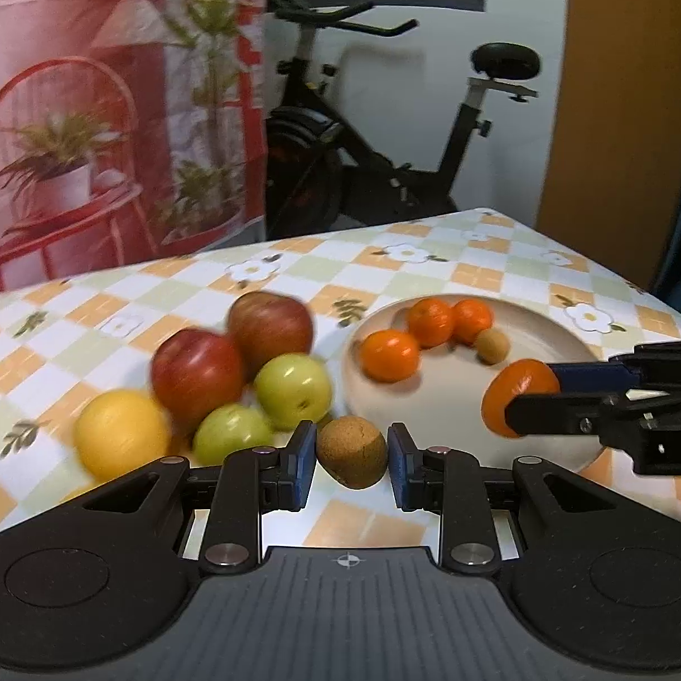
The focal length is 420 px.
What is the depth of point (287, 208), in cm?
145.5
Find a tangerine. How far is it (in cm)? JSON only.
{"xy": [517, 387], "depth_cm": 18.3}
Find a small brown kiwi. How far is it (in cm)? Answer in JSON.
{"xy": [352, 450], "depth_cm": 14.5}
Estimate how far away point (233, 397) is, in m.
0.240
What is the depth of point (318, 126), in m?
1.238
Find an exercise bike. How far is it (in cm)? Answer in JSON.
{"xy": [357, 144], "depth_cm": 124.2}
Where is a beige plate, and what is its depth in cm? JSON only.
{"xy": [542, 324], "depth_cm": 32.7}
